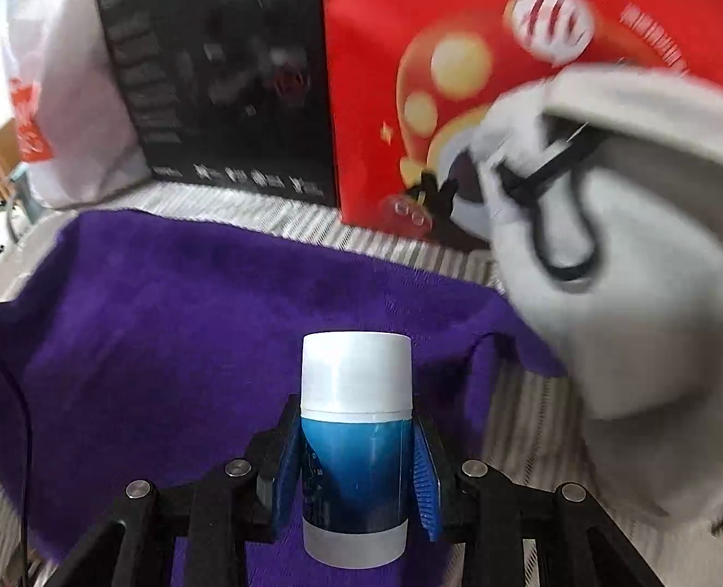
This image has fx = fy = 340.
I'm trying to tell which is farther from the camera, the spot at pixel (605, 376) or the spot at pixel (597, 450). -> spot at pixel (597, 450)
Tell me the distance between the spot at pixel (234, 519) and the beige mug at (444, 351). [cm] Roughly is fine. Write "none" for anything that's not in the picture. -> none
the depth at the blue bottle? [cm] Roughly is fine. Write "none" for anything that's not in the picture. -> 8
